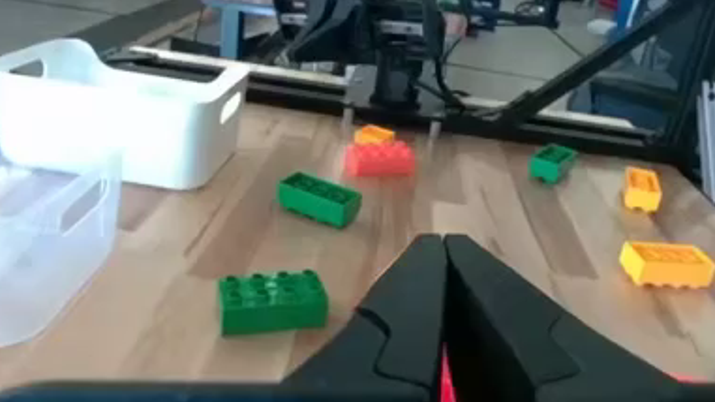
Suppose a hand presses on the camera-view left side of the orange block at x=674, y=265 and shoves it sideways; will the orange block at x=674, y=265 go away from the gripper or toward the gripper? -> Away from the gripper
To put a marker next to the green brick at x=273, y=303 on the side farthest from the orange block at x=674, y=265, should it go on the left or right of the green brick at x=273, y=303 in the photo? -> Left
Someone who gets it wrong says the green brick at x=273, y=303 is on which side of the gripper in the camera view, left or right? -> Right
